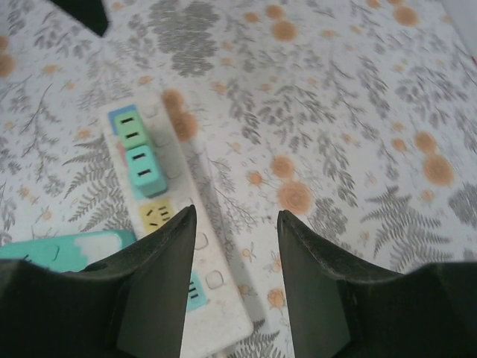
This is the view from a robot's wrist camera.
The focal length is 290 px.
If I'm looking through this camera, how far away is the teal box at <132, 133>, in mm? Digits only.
293
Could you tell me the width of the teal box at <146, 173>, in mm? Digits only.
30
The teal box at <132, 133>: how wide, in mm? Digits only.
26
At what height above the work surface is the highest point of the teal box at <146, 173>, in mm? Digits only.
76
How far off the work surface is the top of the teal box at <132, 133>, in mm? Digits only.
77
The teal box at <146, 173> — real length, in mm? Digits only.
51
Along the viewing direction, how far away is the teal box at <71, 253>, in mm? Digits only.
284
